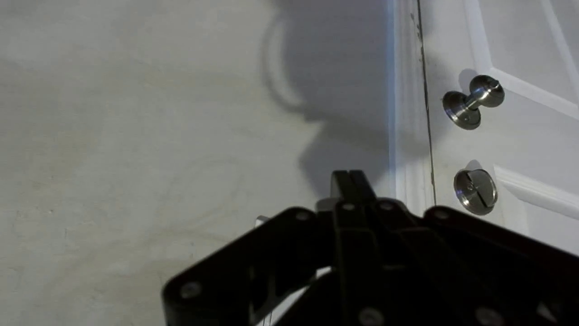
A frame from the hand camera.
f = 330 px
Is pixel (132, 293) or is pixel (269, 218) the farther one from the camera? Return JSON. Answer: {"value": "pixel (269, 218)"}
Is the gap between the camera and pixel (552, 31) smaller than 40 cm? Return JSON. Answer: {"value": false}
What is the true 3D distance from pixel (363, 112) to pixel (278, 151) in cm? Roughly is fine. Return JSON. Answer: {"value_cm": 14}
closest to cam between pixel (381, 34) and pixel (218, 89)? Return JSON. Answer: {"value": "pixel (218, 89)"}
